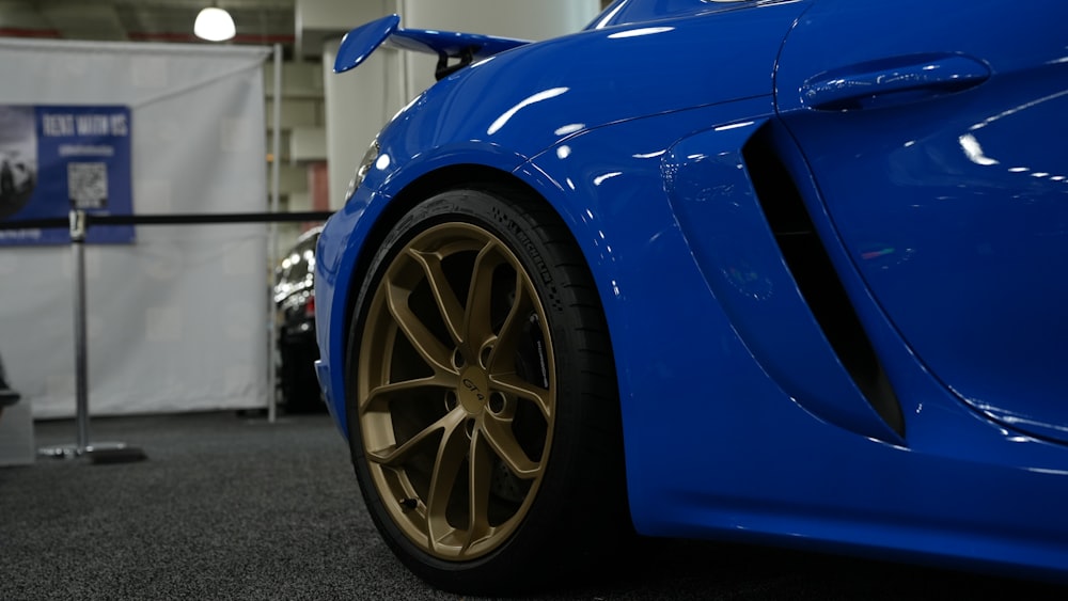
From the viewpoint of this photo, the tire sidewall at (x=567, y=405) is 2.76 metres away.
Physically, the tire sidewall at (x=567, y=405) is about 0.68 metres in length.
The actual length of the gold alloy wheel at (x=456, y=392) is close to 0.60 metres.
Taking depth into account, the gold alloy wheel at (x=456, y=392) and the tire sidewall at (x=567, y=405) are 0.29 metres apart.
